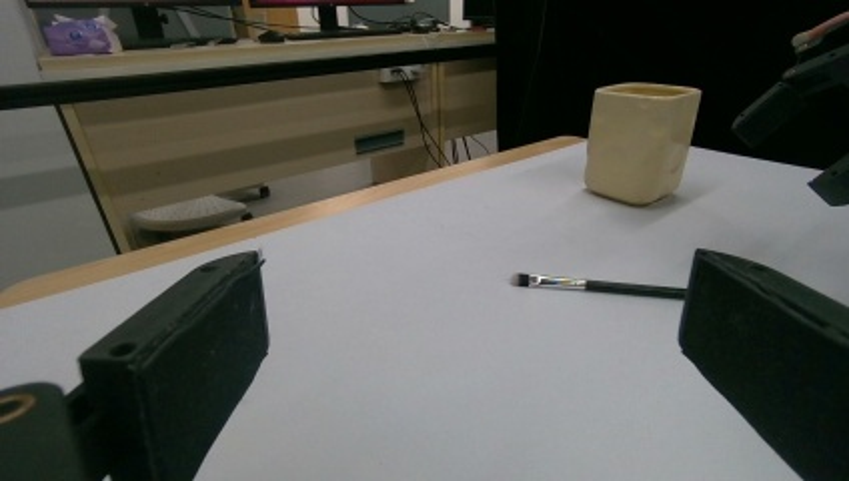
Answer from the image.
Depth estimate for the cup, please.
Looks like 0.411 m.

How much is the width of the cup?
About 0.097 m.

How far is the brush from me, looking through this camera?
0.315 m or so.

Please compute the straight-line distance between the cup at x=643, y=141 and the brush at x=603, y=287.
Just about 0.179 m.

